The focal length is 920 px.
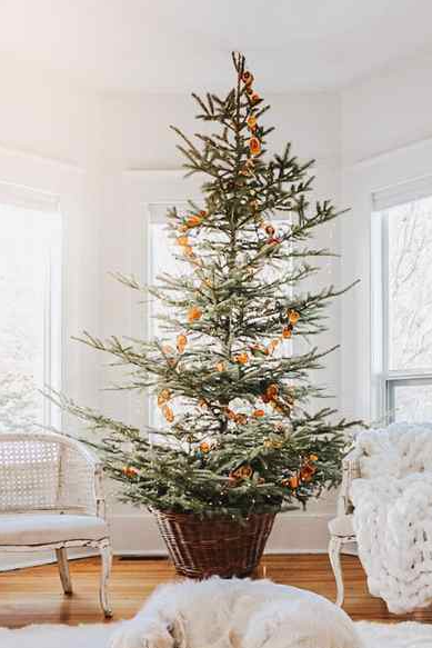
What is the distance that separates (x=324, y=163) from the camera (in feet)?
18.6

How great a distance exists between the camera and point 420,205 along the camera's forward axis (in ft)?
17.4

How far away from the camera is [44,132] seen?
215 inches

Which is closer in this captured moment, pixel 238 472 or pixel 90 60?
pixel 238 472

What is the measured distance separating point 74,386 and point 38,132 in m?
1.51

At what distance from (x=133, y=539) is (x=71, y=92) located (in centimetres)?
271

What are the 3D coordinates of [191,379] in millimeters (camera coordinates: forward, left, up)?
(4319, 115, -261)

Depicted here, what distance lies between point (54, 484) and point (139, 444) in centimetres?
53

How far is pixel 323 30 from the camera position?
4.90 m

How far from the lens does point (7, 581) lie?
471cm

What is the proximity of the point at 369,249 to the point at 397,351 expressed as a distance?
627 millimetres

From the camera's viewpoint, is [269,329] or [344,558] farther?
[344,558]

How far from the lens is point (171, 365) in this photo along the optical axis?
436 cm

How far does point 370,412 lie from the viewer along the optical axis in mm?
5364

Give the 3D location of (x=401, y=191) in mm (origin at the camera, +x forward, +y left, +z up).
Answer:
(5354, -1080, 770)

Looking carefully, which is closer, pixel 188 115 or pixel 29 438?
pixel 29 438

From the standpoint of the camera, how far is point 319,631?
9.26 feet

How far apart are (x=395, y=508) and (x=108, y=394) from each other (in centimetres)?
226

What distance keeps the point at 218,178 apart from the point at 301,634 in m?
2.36

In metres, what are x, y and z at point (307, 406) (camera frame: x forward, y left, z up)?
(5.52, -0.55, -0.49)

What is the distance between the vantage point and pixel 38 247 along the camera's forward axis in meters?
5.51
